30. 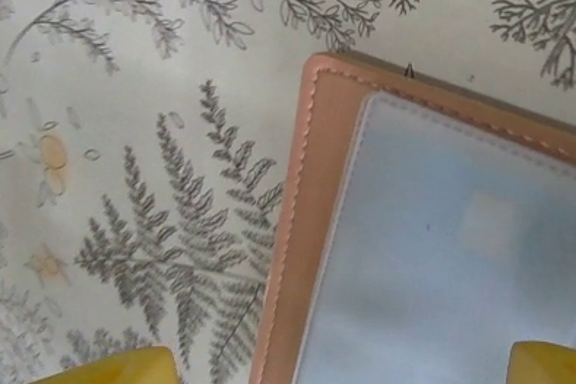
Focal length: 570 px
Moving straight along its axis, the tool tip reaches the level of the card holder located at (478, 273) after 1.6 cm.
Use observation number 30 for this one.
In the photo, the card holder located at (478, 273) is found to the right of the gripper.
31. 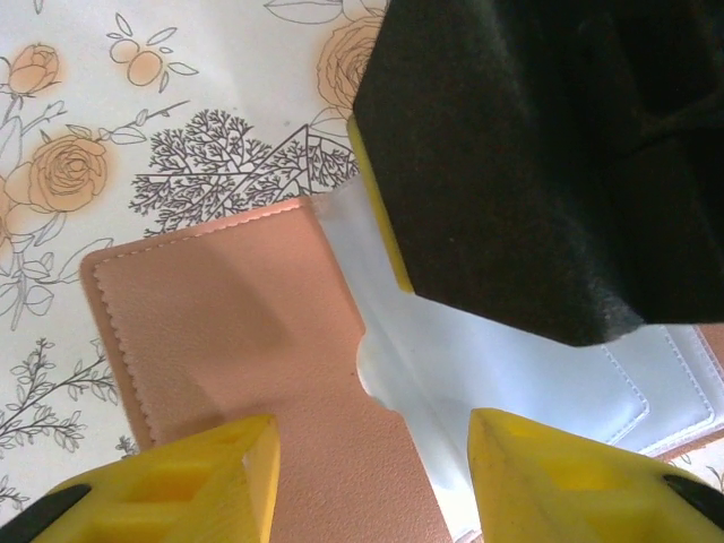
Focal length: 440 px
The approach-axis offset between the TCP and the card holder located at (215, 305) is 2.0 cm.
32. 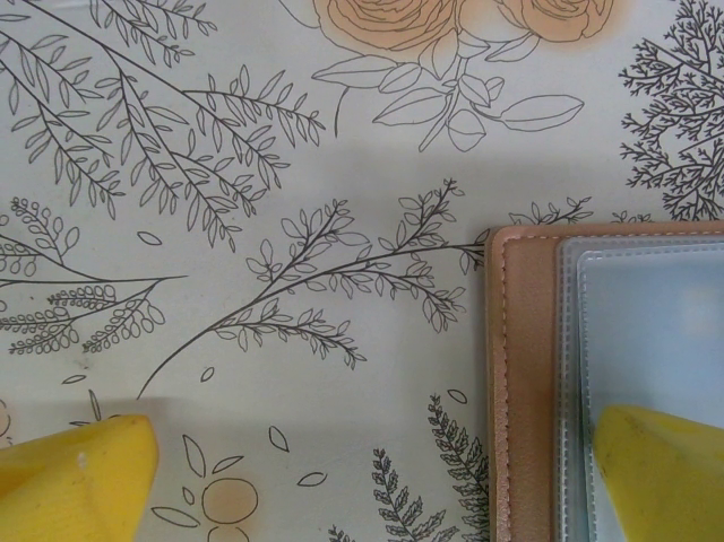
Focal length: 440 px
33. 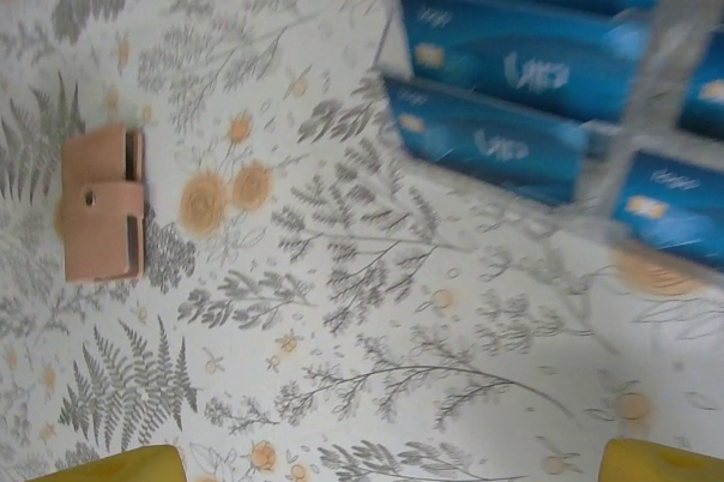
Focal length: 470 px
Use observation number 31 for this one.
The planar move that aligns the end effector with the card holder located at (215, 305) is 3.7 cm left and 2.0 cm up.
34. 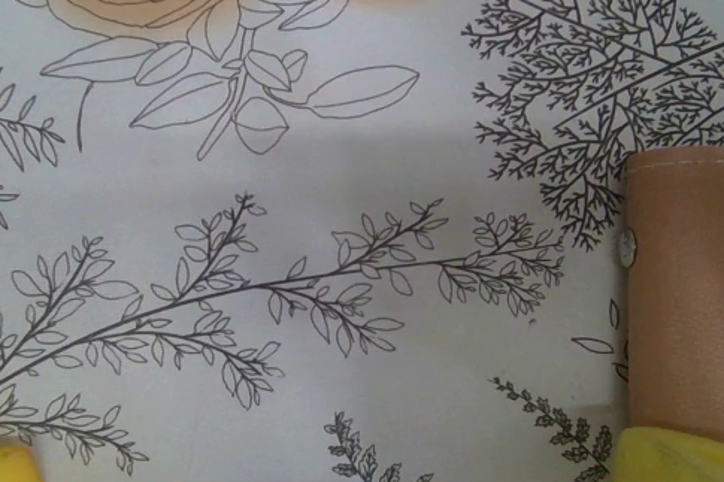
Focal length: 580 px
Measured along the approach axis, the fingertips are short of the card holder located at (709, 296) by 1.0 cm.
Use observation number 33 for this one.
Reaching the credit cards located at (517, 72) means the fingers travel 4.5 cm right, 7.1 cm up and 11.0 cm forward.
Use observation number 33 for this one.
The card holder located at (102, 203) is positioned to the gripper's left.
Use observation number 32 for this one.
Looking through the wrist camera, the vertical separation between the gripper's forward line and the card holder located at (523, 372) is 0.8 cm up.
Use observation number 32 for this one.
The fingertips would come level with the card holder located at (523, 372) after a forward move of 1.1 cm.
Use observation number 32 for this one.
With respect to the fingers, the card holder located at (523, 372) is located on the right.
